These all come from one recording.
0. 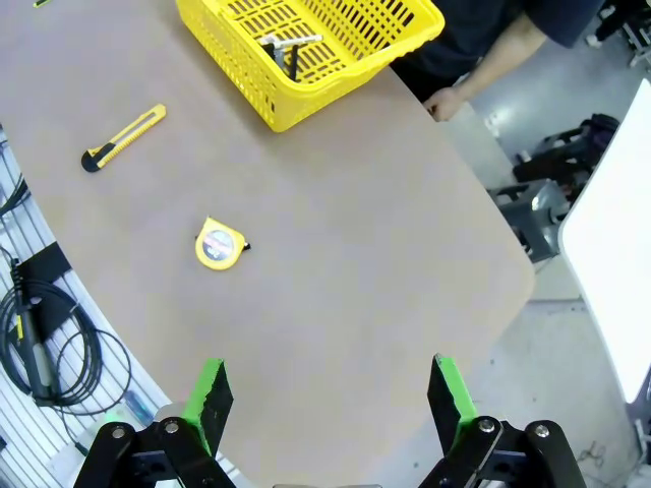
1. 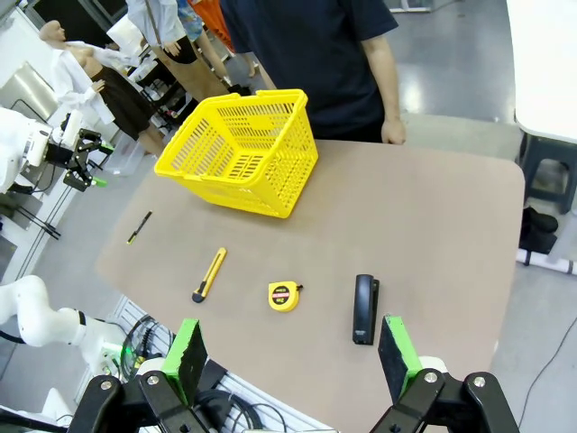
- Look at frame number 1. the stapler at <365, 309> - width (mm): 39
